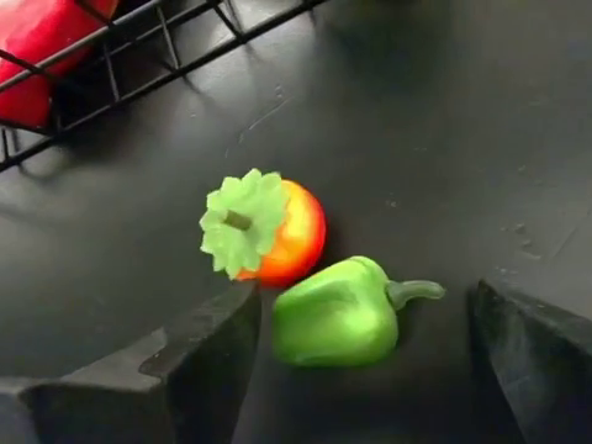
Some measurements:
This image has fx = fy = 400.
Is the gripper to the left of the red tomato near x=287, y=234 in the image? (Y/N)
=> N
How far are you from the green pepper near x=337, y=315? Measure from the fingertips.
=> It's 0.6 in.
